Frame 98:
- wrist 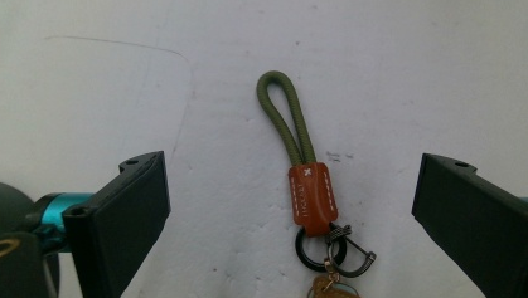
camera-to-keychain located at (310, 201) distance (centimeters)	14.8
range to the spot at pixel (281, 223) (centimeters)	16.0
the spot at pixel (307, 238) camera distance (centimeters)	15.5
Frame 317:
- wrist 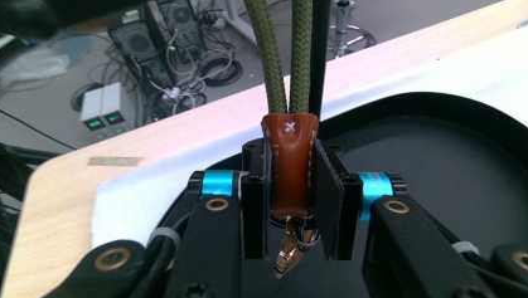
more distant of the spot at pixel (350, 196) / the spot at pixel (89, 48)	spot at pixel (89, 48)
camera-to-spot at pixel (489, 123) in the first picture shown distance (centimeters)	16.2
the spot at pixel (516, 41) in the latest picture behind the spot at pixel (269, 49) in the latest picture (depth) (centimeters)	22.8
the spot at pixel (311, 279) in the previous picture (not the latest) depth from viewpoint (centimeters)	15.0
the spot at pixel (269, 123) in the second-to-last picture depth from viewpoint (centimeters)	17.7
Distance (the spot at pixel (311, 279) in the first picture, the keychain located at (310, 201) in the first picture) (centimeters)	4.3
